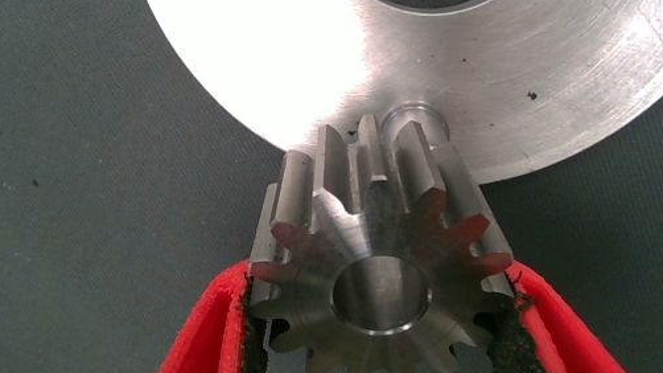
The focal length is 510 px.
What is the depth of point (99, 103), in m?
0.139
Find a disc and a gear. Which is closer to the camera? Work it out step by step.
Disc: at (532, 69), depth ≈ 11.9 cm
Gear: at (381, 255), depth ≈ 7.7 cm
Depths: 7.7 < 11.9
Closer to the camera: gear
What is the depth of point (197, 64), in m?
0.129
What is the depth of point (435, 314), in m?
0.081
